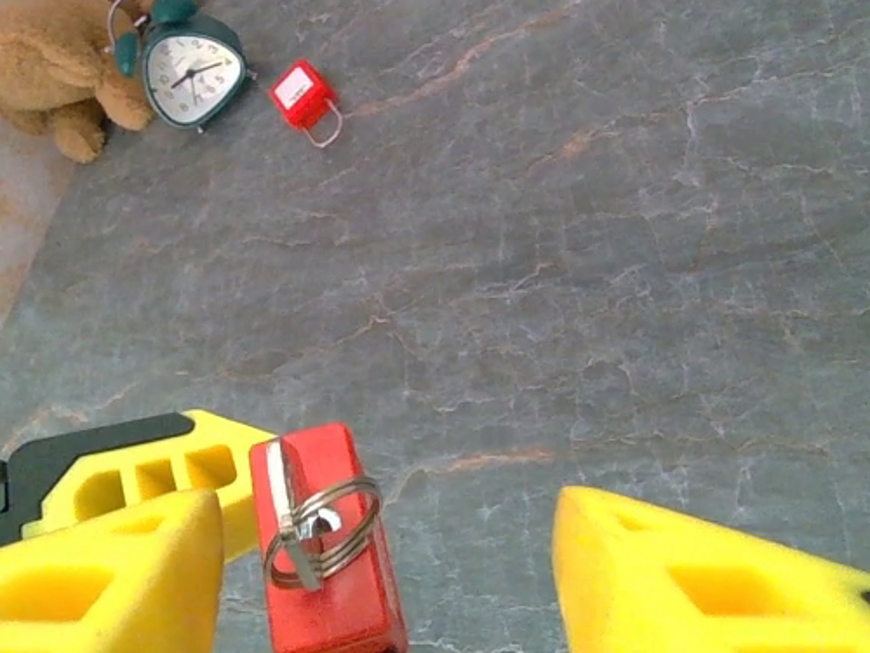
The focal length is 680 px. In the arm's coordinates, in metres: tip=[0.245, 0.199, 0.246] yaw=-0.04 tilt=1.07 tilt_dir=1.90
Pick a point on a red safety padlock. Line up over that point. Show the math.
Red safety padlock: at (334, 610)
Where the gripper would land: (721, 594)
Offset right in the image ≈ -0.025 m
Offset up in the image ≈ -0.010 m
Image right, in the arm's axes = (cos(yaw), sin(yaw)) = (cos(-0.04), sin(-0.04)) = (0.999, -0.040)
Image up, in the arm's axes = (-sin(yaw), cos(yaw)) = (0.040, 0.999)
Move = offset right · image right + offset up · image up = -0.025 · (0.999, -0.040) + (-0.010) · (0.040, 0.999) = (-0.025, -0.009) m
Goal = tip + move = (0.245, 0.199) + (-0.025, -0.009) = (0.220, 0.190) m
Length of the move = √((-0.025)² + (-0.009)²) = 0.027 m
Lined up before moving (within 0.02 m)? 0.027 ≥ 0.02, so no
